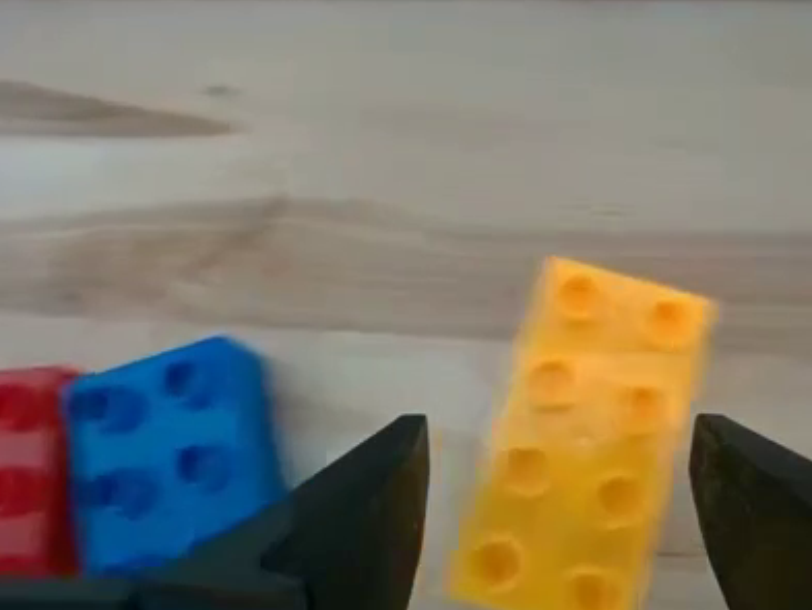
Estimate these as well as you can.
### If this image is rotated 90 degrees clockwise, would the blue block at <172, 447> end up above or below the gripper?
above

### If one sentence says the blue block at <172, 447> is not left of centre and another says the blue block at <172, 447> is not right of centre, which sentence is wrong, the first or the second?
the first

